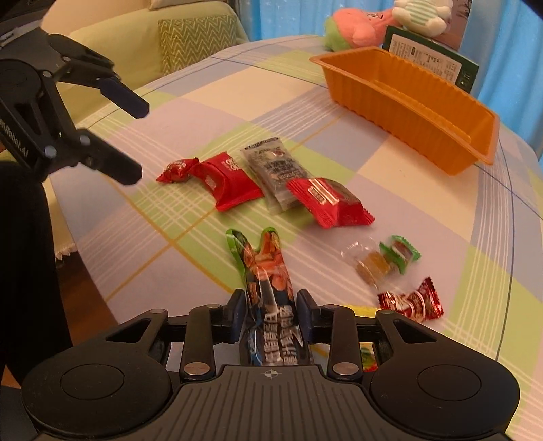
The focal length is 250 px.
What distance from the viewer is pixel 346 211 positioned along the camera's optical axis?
0.610 feet

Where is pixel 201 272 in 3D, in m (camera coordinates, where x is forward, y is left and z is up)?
(0.183, 0.052, -0.028)

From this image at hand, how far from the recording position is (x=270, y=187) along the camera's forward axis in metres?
0.21

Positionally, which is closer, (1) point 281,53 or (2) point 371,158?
(2) point 371,158

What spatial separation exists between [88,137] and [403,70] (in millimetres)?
484

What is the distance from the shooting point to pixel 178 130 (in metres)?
0.29

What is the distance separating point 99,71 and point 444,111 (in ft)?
1.61

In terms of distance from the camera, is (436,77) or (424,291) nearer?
(424,291)

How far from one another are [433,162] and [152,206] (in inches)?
13.02

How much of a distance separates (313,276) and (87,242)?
0.20 m

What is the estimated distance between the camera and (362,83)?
25.3 centimetres

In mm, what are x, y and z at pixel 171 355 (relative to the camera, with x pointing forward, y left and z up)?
(146, 66, -80)

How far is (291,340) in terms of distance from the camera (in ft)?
0.39

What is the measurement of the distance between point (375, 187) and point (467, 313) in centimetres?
15.3

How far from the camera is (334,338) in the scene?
7.2cm

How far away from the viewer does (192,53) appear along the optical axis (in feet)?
3.11

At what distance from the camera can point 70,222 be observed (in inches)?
8.11

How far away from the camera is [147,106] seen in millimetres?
199

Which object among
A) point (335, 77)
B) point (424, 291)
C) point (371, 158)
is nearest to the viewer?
point (424, 291)

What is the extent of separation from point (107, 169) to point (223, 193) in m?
0.10

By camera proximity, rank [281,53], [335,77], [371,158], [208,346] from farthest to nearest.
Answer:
[281,53]
[335,77]
[371,158]
[208,346]

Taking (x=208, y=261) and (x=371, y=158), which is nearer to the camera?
(x=208, y=261)

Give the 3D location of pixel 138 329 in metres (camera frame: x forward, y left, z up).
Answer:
(0.075, 0.046, -0.033)
